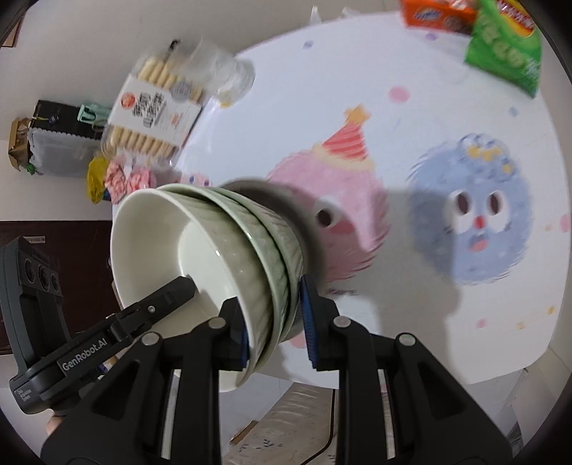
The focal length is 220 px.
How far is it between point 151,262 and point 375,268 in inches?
8.48

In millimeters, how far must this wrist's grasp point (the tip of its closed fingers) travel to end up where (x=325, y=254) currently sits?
128

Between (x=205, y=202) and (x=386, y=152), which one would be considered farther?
(x=386, y=152)

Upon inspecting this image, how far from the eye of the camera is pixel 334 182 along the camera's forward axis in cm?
24.0

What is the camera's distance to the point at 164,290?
13.7cm

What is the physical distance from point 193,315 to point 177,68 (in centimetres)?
28.9

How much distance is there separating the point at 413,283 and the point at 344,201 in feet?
0.397

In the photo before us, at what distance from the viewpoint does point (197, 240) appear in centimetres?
14.9

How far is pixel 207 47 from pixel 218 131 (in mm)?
140

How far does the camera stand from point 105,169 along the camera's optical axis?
1.015 m

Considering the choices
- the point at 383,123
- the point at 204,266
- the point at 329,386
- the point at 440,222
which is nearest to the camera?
the point at 204,266

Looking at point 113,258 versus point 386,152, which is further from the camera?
point 386,152

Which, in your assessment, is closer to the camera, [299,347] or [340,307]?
[340,307]

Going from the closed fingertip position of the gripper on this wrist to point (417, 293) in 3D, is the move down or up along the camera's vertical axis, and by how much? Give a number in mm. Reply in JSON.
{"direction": "down", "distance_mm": 38}

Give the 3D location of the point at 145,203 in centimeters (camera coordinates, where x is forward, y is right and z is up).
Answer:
(11.1, -7.7, 1.2)

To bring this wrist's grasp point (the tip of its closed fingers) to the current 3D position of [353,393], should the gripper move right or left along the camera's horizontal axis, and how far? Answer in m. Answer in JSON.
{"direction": "right", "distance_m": 0.020}

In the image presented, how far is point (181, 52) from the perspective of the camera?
0.728ft

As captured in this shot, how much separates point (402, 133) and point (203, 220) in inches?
8.98

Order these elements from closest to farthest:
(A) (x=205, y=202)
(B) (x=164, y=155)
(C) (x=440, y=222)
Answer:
1. (A) (x=205, y=202)
2. (C) (x=440, y=222)
3. (B) (x=164, y=155)

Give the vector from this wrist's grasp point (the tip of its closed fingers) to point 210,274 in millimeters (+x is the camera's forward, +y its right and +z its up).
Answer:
(21, -49, 1)

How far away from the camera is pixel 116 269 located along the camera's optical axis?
0.119 metres

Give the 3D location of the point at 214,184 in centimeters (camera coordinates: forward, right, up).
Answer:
(32.3, -9.5, 6.1)

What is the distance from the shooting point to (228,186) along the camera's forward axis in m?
0.238

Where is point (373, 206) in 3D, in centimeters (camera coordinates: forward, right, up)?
(22.0, 10.4, 2.0)

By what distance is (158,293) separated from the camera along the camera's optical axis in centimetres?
13.3

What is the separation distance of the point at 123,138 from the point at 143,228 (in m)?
0.273

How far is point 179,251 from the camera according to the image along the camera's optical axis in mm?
157
